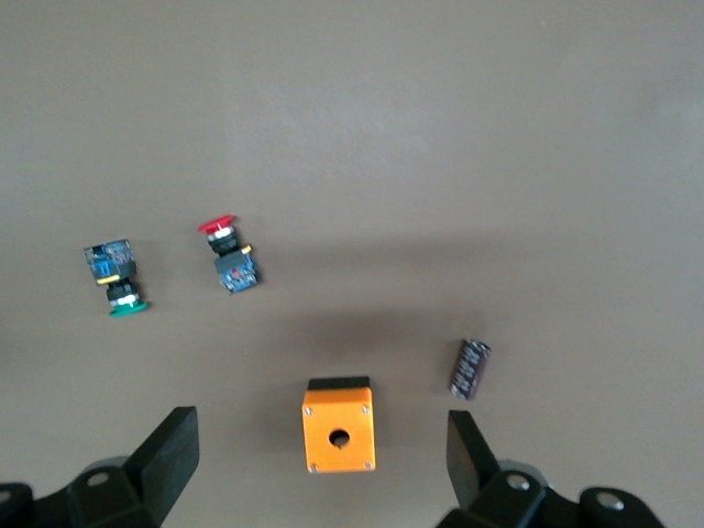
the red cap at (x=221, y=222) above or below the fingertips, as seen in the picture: above
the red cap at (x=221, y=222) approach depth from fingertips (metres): 0.28
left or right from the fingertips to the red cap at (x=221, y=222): left
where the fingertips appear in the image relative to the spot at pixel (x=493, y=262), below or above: below
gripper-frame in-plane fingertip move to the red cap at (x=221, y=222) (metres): 0.12 left / 0.07 up
